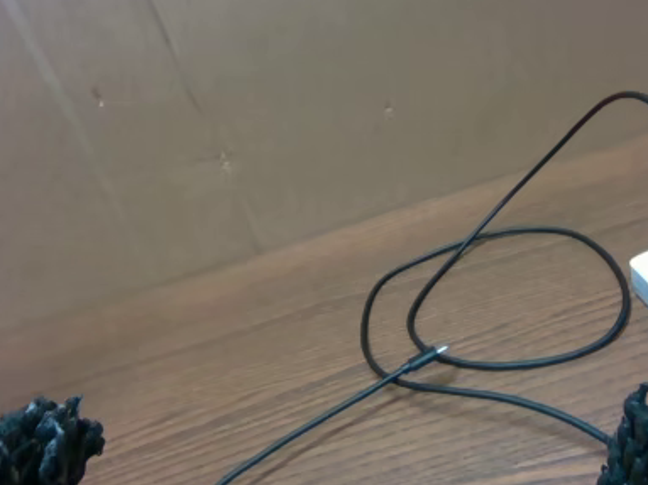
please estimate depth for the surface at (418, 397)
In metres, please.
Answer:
0.355 metres or so.
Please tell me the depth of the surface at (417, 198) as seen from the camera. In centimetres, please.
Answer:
Estimated at 62.5 centimetres.
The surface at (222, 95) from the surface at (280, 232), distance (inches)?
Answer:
Around 6.7 inches.
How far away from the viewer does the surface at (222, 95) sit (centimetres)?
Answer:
59.0 centimetres, roughly.
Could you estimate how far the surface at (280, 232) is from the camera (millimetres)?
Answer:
Somewhere near 655 millimetres.
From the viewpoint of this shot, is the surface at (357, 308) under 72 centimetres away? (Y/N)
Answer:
Y
